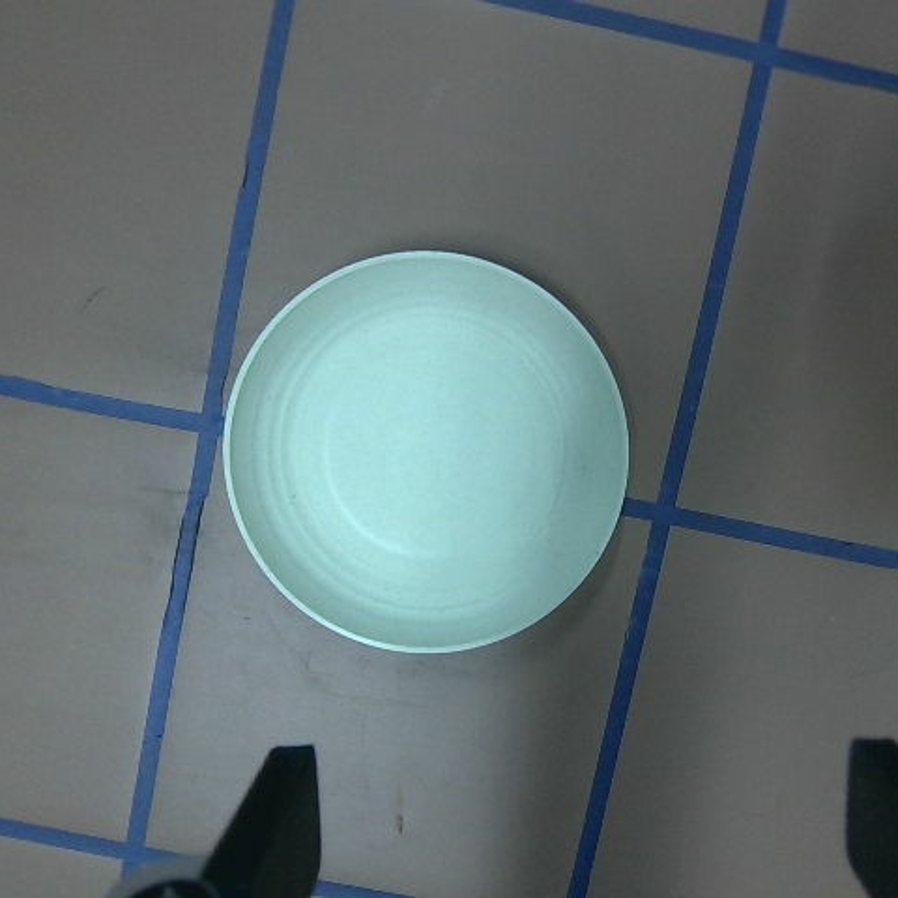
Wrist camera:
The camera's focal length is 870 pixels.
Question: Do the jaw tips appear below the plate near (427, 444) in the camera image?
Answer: Yes.

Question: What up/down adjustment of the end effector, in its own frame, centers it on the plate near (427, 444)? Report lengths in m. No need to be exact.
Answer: It's 0.03 meters up.

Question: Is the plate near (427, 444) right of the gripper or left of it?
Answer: It's left for the plate near (427, 444).

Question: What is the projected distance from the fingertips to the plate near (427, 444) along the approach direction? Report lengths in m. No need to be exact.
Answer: That'd be 0.30 meters.

